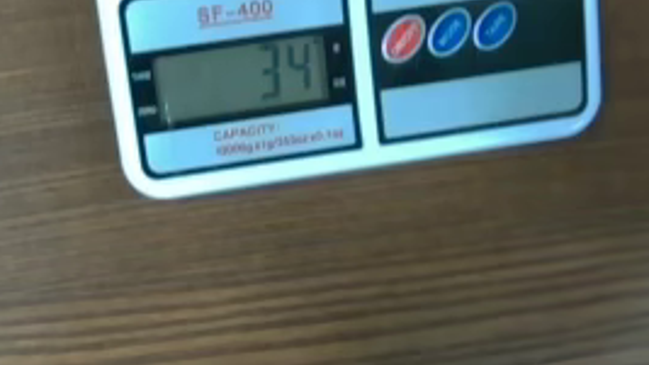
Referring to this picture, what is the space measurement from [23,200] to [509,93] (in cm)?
15.6

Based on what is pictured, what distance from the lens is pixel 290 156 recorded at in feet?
0.799

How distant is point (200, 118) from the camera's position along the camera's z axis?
23.4 centimetres

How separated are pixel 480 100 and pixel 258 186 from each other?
0.242 feet

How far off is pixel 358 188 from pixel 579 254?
80mm

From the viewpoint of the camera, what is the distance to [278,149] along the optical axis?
0.242 meters

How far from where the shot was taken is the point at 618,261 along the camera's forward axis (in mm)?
289

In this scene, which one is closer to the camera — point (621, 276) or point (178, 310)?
point (178, 310)

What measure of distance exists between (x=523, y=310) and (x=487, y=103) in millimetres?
75

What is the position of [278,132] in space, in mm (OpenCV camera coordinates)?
(-15, -15, 241)

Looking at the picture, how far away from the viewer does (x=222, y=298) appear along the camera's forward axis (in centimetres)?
25.9

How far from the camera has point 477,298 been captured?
0.914 feet

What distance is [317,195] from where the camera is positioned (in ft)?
0.864

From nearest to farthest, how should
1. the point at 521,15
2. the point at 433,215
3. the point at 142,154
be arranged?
1. the point at 142,154
2. the point at 521,15
3. the point at 433,215

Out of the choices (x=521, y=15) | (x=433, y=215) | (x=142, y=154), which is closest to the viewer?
(x=142, y=154)

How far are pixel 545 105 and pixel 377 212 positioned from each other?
62 millimetres

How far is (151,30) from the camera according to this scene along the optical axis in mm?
226

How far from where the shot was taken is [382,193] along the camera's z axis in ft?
0.881

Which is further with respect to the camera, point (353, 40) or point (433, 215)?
point (433, 215)

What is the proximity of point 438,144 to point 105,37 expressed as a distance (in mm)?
107

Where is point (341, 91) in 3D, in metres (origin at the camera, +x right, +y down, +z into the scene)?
(0.004, -0.028, 0.244)

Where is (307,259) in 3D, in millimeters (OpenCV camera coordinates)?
(-6, 25, 264)

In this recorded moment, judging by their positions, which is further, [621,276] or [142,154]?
[621,276]
